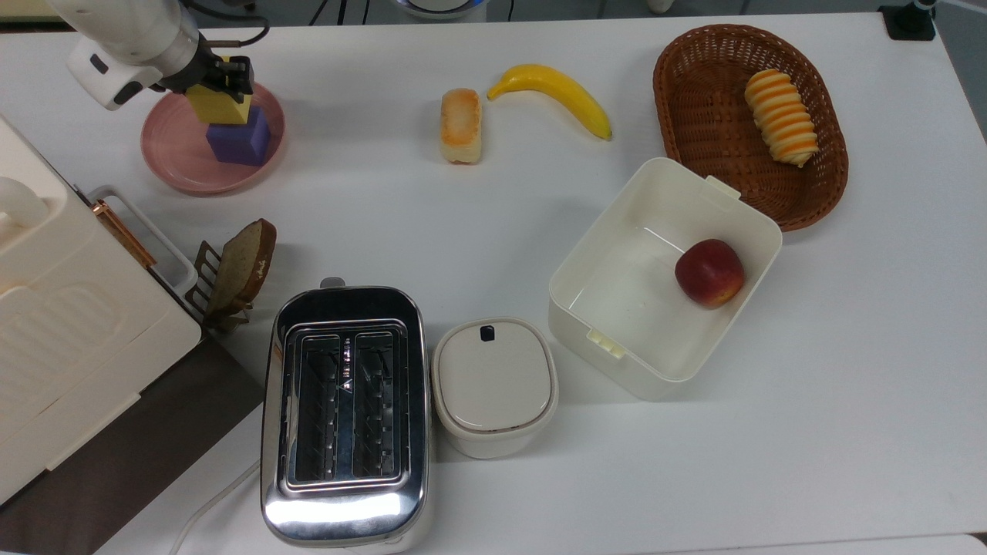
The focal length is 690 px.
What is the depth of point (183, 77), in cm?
73.6
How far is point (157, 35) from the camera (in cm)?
64.4
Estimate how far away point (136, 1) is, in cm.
58.7
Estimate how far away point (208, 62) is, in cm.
76.0
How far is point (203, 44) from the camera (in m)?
0.75
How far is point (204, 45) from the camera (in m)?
0.75
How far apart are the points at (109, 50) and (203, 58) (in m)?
0.11
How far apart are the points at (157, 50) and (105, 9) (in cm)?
8.8
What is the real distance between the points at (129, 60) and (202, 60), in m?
0.09
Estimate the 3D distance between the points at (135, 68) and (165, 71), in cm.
3.0
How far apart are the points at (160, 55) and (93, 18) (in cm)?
9.2
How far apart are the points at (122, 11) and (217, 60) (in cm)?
20.5
